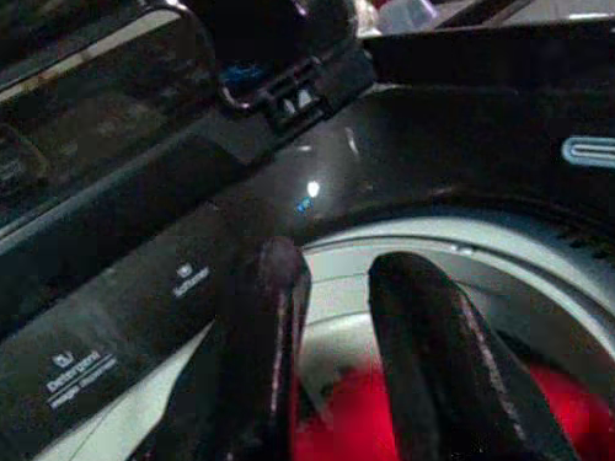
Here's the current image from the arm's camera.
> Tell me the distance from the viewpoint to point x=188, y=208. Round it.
0.34 metres.
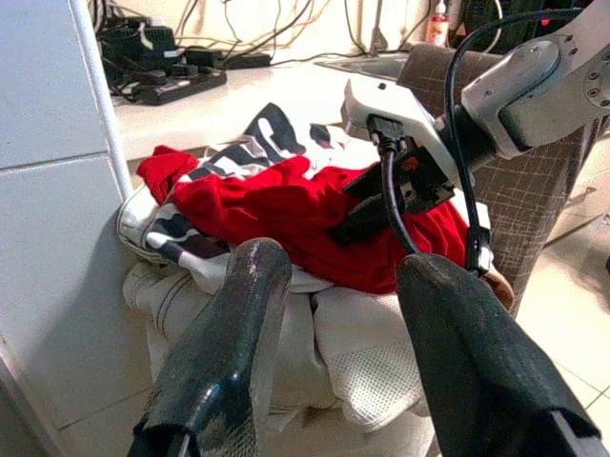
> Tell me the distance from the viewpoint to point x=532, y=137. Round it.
0.25 metres.
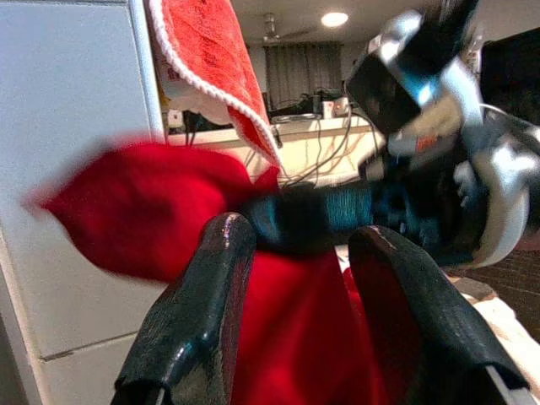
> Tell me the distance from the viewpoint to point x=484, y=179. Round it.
0.13 metres.
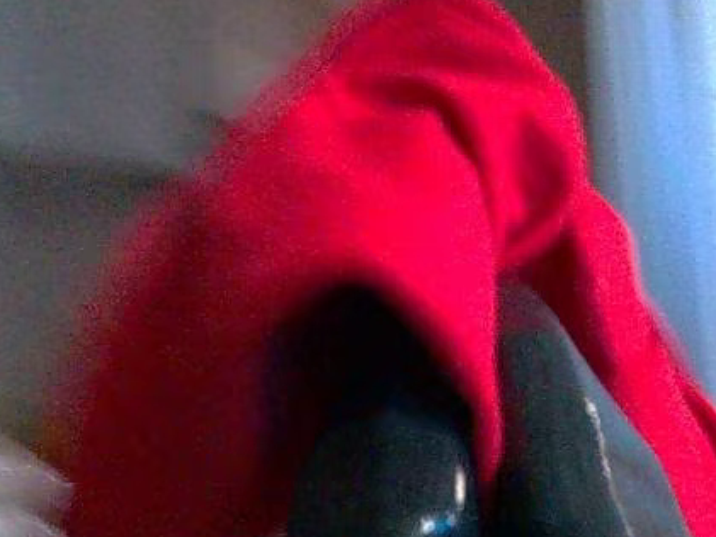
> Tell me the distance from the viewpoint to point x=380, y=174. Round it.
0.07 metres.
